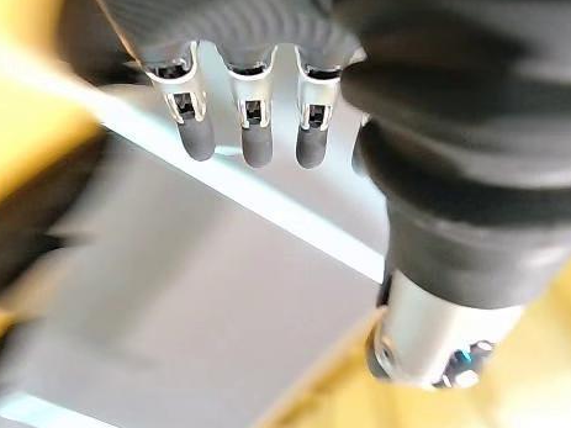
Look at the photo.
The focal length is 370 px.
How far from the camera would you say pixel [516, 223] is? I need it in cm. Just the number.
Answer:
5.4
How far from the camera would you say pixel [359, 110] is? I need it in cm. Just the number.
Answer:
7.0
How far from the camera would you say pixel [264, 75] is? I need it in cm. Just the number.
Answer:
15.4
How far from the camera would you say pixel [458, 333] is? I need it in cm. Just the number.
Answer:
7.1
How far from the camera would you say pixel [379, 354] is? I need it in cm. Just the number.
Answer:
10.3
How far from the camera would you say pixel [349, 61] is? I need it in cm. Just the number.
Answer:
9.7
